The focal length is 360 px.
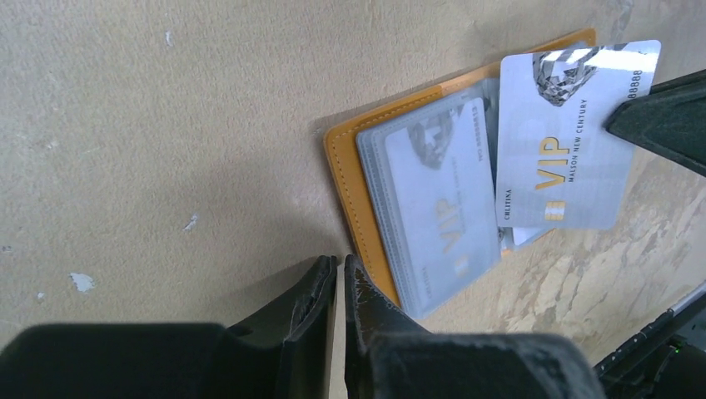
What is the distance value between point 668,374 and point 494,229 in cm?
28.4

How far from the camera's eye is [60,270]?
10.9 centimetres

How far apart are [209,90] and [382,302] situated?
0.085 m

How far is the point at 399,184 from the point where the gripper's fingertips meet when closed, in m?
0.040

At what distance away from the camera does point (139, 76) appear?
10.5 centimetres

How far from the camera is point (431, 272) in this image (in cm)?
16.5

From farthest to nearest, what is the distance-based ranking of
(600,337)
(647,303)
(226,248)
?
(647,303)
(600,337)
(226,248)

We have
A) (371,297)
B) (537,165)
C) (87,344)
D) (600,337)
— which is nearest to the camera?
(87,344)

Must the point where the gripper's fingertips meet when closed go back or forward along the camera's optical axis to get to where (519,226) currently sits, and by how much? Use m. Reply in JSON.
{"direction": "forward", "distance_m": 0.032}

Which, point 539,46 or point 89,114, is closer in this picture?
point 89,114

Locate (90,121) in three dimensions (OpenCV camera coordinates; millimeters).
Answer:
(-78, -24, 103)

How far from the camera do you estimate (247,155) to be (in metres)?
0.125

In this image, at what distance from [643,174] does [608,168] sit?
0.140m

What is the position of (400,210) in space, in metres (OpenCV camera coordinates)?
(0.017, 0.003, 0.148)

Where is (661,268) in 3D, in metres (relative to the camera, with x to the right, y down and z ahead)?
(0.268, 0.057, 0.312)

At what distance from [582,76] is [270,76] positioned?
11.9 cm

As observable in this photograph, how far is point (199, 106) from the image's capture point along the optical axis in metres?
0.115

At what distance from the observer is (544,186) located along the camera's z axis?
0.167m

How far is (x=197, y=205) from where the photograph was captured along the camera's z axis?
0.122m

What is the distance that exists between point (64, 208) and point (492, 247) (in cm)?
17.5

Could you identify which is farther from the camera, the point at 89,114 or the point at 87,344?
the point at 89,114

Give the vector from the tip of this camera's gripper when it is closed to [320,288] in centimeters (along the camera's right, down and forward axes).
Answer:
(-0.4, 0.0, -4.2)

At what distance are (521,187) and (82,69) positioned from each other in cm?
17.3

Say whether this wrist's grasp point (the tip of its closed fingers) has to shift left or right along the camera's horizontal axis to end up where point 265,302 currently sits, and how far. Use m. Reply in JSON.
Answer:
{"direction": "left", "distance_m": 0.030}

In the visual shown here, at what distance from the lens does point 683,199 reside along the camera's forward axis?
295mm

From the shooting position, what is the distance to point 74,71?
98 mm

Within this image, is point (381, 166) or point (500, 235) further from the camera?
point (500, 235)
